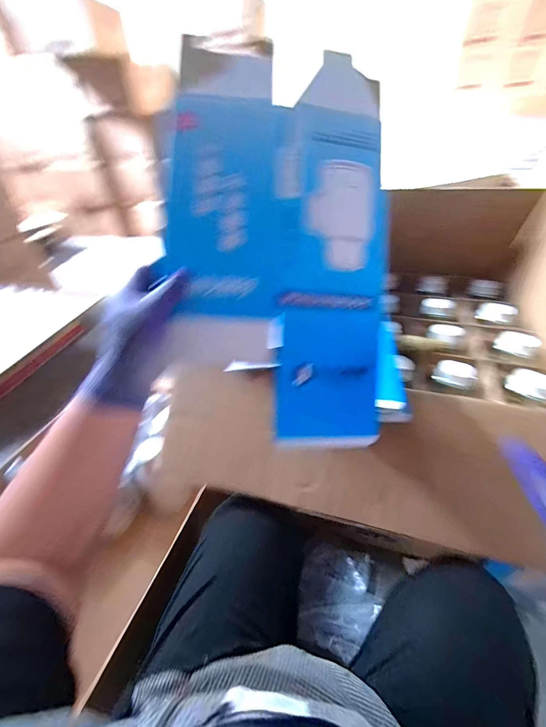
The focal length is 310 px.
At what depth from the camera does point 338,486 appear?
50.3 centimetres

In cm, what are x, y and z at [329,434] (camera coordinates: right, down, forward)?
(7.0, 8.7, 37.8)

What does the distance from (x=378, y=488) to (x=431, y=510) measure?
81mm

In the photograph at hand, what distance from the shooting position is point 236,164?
353mm

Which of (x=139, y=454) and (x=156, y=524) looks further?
(x=156, y=524)

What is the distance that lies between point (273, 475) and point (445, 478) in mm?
273

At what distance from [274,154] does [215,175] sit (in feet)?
0.234

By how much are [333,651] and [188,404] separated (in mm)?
650

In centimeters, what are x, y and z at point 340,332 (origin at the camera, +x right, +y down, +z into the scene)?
(8.2, -3.8, 37.8)

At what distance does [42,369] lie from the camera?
1.317 meters

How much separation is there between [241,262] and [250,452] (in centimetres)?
34.3

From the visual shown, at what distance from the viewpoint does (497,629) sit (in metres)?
0.401

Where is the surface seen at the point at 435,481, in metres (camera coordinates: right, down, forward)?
(0.251, 0.182, 0.477)

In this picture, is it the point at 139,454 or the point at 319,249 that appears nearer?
the point at 319,249

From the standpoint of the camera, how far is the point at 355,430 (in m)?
0.383

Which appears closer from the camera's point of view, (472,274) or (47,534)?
(47,534)

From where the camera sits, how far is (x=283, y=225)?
0.363 metres

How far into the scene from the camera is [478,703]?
1.199ft

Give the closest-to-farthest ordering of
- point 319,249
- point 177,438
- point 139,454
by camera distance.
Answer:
point 319,249, point 177,438, point 139,454

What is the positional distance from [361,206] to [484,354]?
0.399 meters

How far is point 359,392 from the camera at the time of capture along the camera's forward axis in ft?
1.259

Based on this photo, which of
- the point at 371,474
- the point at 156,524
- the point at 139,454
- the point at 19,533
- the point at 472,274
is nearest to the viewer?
the point at 19,533

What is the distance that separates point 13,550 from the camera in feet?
0.887
